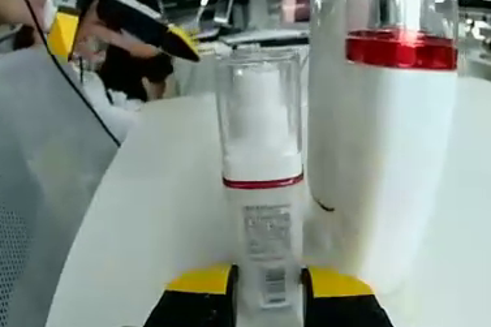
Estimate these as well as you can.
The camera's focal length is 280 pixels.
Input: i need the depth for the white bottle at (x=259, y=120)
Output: It's about 8.5 cm away.
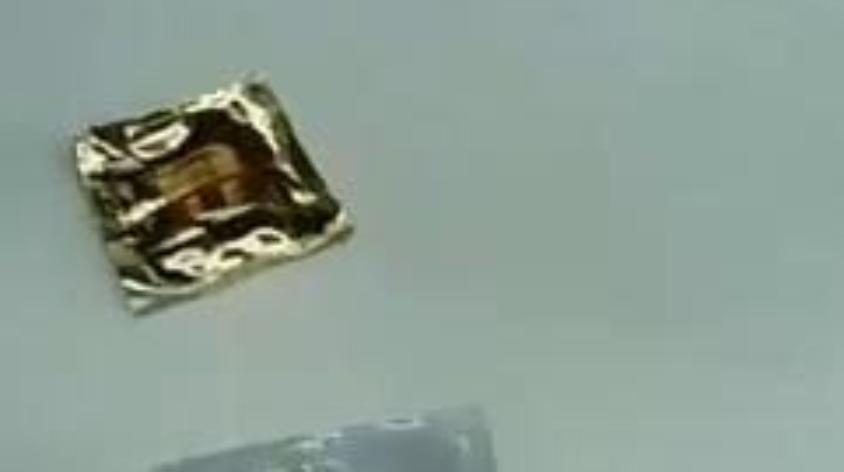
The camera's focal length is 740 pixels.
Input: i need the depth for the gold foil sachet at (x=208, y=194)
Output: It's about 20.7 cm away.
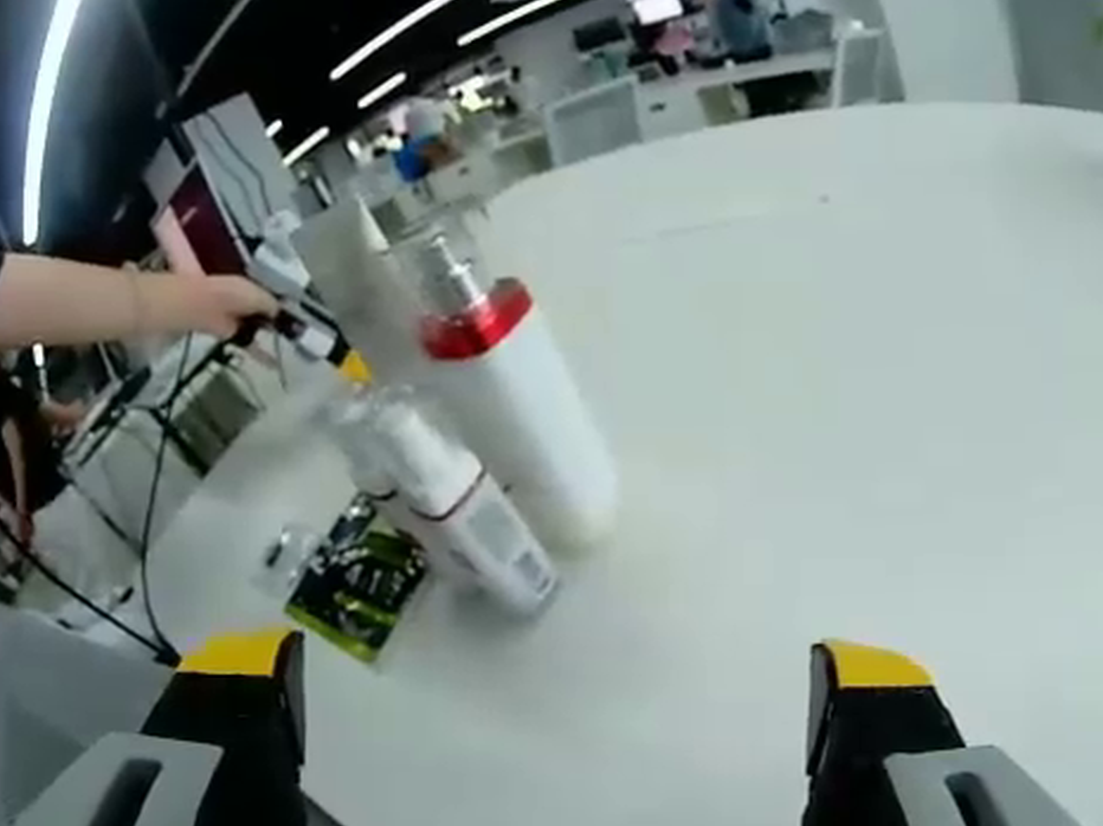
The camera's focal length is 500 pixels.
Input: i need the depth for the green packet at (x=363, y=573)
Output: It's about 28.3 cm away.
